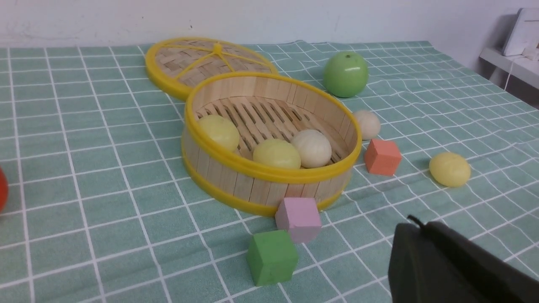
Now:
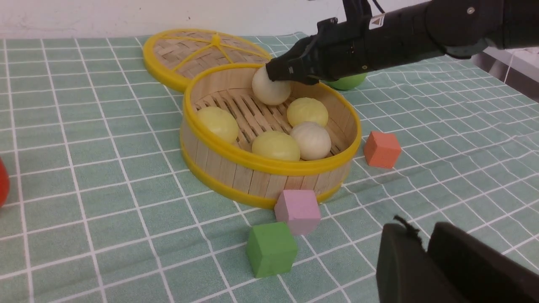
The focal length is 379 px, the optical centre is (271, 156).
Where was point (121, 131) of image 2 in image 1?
[123, 139]
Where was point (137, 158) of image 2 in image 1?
[139, 166]
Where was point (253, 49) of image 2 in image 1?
[254, 58]
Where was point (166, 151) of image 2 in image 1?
[167, 159]
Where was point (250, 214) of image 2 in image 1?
[251, 222]
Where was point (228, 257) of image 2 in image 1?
[229, 265]
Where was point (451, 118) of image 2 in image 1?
[451, 126]
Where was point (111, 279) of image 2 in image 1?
[112, 287]
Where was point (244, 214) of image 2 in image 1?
[245, 222]
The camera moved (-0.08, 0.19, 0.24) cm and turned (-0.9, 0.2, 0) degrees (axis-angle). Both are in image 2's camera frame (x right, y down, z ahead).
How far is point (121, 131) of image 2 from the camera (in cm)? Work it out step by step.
In image 1: (123, 139)
Lens distortion: small
With the camera's turn undone = (123, 139) rotated by (0.9, -0.2, 0) degrees = (121, 133)
Shift in y = 133 - 131 = 2 px, too small to triangulate
Depth by eye ~ 46.0 cm
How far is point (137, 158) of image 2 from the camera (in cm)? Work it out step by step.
In image 1: (139, 166)
Lens distortion: small
With the camera's turn undone = (139, 166) rotated by (0.9, -0.2, 0) degrees = (138, 160)
Shift in y = 160 - 158 = 2 px, too small to triangulate
Depth by eye ~ 43.0 cm
